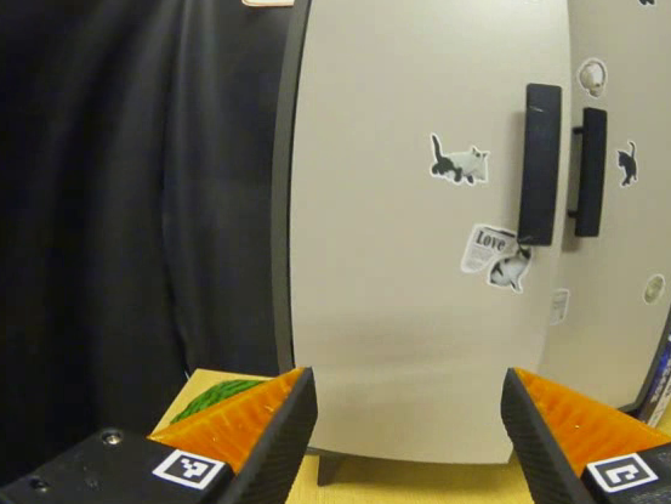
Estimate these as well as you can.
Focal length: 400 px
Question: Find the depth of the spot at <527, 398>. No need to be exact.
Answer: Around 112 mm

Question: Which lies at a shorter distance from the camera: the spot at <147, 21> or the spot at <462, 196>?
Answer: The spot at <462, 196>

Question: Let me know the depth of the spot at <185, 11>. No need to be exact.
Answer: Around 669 mm

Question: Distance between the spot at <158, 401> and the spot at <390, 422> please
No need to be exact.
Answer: Around 694 mm

